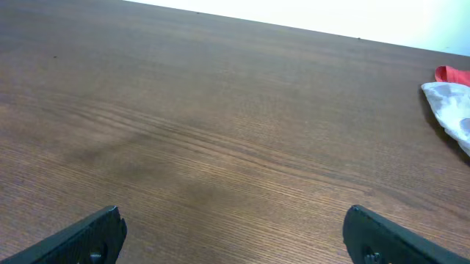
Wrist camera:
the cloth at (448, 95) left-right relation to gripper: right
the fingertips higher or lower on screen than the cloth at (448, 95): lower
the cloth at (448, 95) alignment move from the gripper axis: right by 31.1 centimetres; down by 2.4 centimetres
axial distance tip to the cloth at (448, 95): 26.3 centimetres
